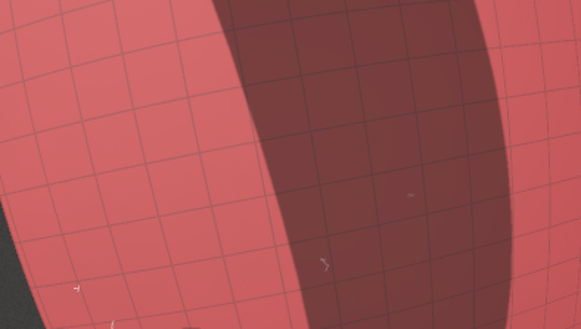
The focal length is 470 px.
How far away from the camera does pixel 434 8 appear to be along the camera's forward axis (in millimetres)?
168

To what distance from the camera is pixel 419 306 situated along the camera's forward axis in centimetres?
19.2

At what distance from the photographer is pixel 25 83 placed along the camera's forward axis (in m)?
0.16

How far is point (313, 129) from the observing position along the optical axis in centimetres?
17.2

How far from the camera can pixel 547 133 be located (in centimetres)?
18.3

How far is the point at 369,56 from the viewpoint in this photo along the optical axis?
0.554ft

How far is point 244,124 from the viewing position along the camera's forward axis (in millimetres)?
169

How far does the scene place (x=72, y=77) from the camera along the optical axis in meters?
0.16

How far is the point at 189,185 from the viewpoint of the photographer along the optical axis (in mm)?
171

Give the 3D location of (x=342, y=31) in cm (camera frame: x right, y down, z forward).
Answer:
(1.9, -4.9, 16.6)
